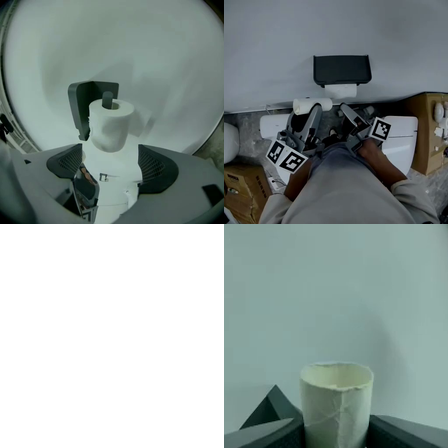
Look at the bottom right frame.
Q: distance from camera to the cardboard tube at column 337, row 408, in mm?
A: About 72 mm.
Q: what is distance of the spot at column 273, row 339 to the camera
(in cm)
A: About 21.1 cm.
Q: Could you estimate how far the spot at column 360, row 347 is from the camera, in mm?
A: About 306 mm.
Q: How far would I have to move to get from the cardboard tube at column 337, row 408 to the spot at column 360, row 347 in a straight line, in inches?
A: About 9.4 in.
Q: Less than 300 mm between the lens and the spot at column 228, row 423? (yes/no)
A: Yes.
